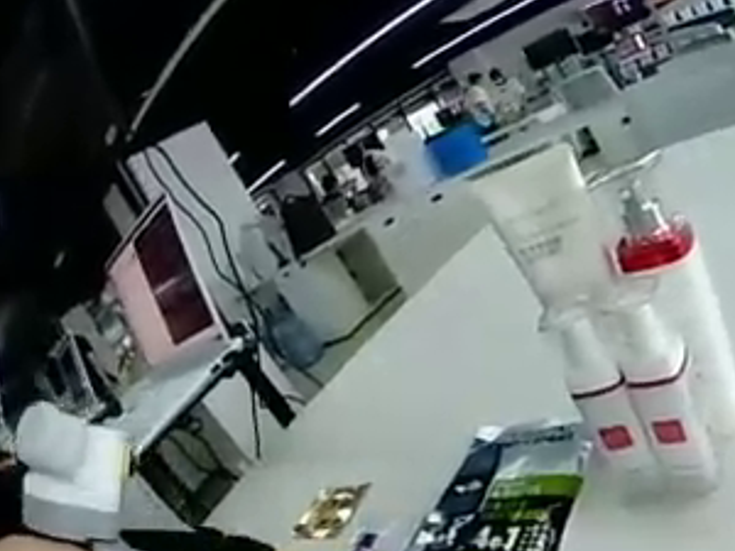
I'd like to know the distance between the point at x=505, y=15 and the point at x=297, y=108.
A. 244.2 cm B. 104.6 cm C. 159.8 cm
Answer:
A. 244.2 cm
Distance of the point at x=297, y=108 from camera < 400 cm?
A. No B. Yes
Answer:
A. No
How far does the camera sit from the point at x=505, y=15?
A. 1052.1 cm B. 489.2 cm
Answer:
B. 489.2 cm
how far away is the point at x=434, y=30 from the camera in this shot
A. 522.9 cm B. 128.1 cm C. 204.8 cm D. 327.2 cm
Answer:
A. 522.9 cm
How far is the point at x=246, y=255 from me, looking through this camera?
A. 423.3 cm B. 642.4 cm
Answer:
A. 423.3 cm
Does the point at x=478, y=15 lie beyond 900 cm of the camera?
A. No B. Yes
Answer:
A. No
